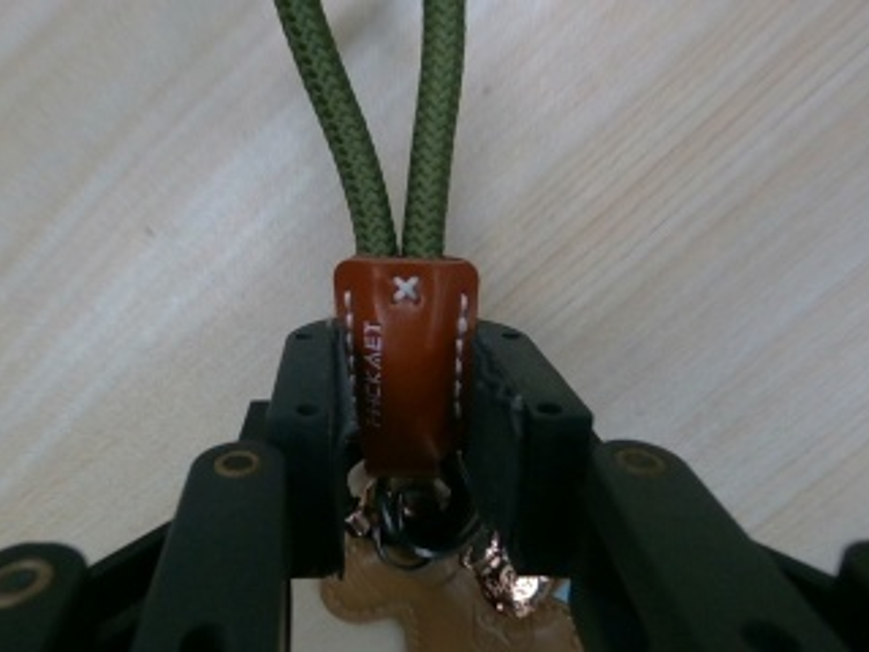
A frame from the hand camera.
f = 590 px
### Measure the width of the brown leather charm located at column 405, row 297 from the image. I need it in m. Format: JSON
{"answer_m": 0.020}

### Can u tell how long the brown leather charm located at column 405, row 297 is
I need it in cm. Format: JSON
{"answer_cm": 3.6}

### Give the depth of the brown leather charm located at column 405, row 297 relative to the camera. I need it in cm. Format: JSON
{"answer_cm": 9.1}

